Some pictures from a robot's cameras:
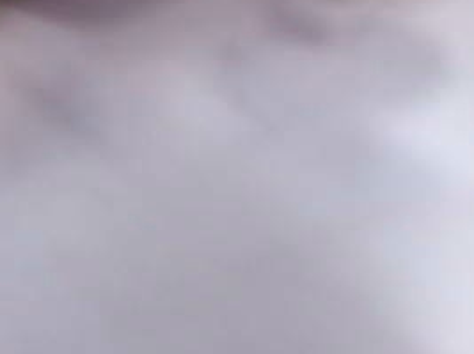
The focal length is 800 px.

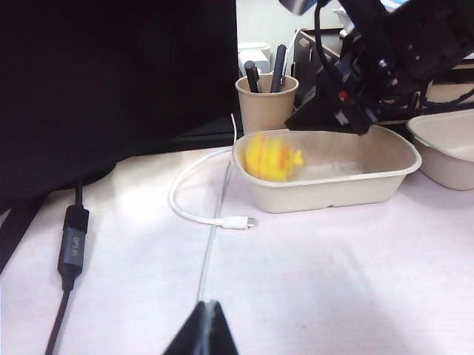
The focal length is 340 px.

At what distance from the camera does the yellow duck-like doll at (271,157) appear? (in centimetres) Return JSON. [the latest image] {"estimate_cm": 36.4}
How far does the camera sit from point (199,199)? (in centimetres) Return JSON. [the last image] {"estimate_cm": 36.4}
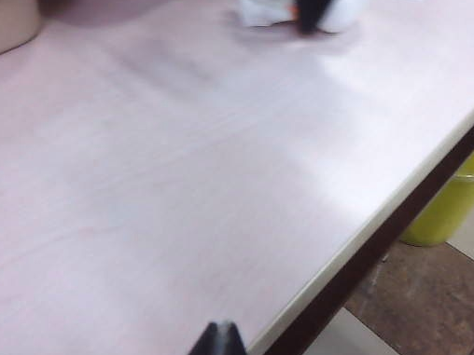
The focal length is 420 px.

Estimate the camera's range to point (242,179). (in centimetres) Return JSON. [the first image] {"estimate_cm": 26.7}
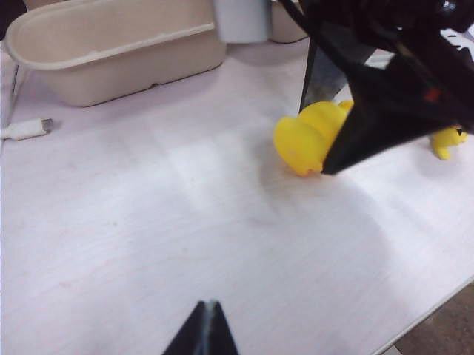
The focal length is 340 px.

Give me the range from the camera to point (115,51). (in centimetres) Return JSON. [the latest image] {"estimate_cm": 23.8}
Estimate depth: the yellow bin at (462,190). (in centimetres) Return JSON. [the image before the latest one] {"estimate_cm": 77.6}
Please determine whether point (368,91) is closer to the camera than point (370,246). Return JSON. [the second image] {"estimate": true}
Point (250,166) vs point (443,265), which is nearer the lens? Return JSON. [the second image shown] {"estimate": "point (443,265)"}
